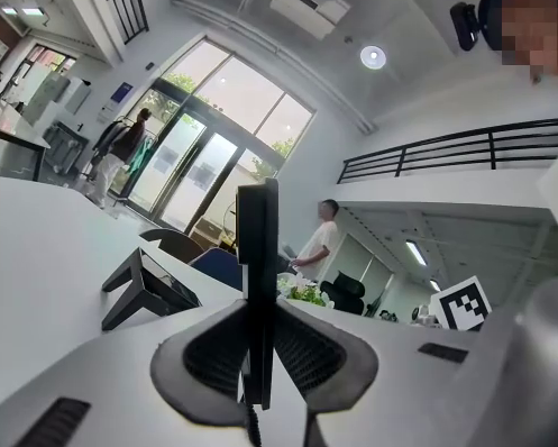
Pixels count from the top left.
### which is nearer, the spot at (156, 270) or the spot at (180, 219)
the spot at (156, 270)

### Distance of the spot at (348, 122) relative to the spot at (119, 263)?
about 5.14 meters

### hey which is further back, the spot at (285, 71) or the spot at (348, 122)
the spot at (348, 122)

